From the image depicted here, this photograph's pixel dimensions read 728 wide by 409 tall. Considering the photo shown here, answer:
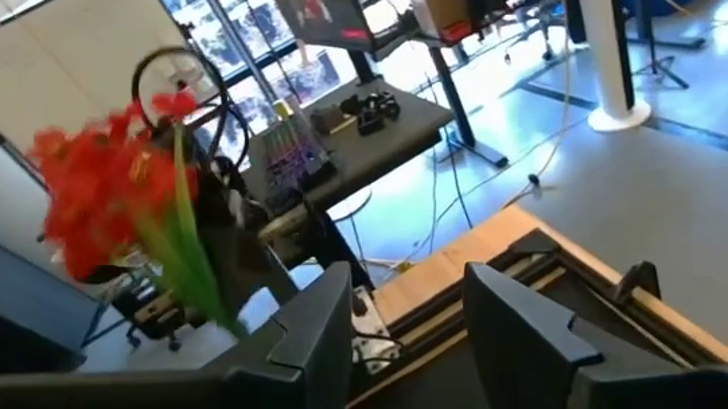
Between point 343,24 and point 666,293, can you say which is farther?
point 666,293

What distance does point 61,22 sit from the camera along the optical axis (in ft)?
8.236

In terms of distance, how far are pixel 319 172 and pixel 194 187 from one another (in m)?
0.561

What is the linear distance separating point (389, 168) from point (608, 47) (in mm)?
1726

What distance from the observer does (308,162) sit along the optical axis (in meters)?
0.963

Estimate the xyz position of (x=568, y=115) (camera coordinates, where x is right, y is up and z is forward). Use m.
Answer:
(1.222, 0.534, 2.553)

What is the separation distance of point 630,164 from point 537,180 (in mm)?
420

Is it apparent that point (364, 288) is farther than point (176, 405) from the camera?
Yes

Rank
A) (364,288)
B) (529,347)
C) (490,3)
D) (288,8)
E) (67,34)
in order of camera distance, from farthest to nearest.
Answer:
(67,34) > (490,3) > (288,8) > (364,288) > (529,347)

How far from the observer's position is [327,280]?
0.297 feet

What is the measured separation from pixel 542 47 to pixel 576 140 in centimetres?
144.6

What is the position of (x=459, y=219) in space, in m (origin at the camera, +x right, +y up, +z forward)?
(0.496, -0.080, 2.240)

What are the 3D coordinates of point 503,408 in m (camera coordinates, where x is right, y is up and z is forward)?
(0.026, -0.038, 0.080)

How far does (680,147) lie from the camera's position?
6.348 ft

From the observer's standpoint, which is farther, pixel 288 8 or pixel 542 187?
pixel 542 187

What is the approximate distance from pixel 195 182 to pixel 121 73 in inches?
110.24

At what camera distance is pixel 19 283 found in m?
2.785

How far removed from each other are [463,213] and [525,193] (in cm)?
32.6

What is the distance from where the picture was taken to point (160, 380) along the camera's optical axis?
3.5cm

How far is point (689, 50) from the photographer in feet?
8.254

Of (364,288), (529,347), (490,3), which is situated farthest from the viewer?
(490,3)

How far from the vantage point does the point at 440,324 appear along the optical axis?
66.2 cm

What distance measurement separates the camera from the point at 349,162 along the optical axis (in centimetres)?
94.8
